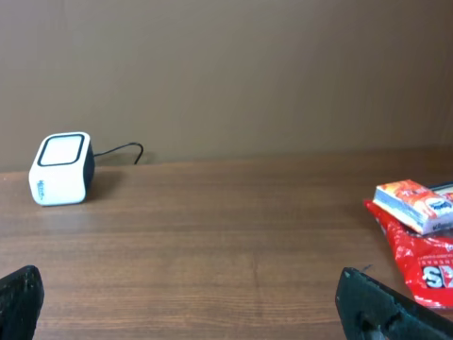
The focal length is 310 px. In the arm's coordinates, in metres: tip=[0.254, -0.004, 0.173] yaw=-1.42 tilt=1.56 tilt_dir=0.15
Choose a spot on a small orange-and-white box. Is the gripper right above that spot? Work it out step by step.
Small orange-and-white box: pixel (419, 205)
Spot straight below the gripper: below the picture
Error right in the picture ≈ 0.253 m
Error up in the picture ≈ 0.227 m
Picture right, in the arm's axes = (cos(yaw), sin(yaw)) = (cos(-1.42), sin(-1.42)) = (0.150, -0.989)
Picture up, in the arm's axes = (-sin(yaw), cos(yaw)) = (0.989, 0.150)
Move = error right · picture right + error up · picture up = 0.253 · (0.150, -0.989) + 0.227 · (0.989, 0.150) = (0.262, -0.216) m
Goal = tip + move = (0.254, -0.004) + (0.262, -0.216) = (0.516, -0.220) m
Distance to move = √(0.262² + (-0.216)²) = 0.340 m
Lined up (within 0.02 m)? 0.340 ≥ 0.02, so no
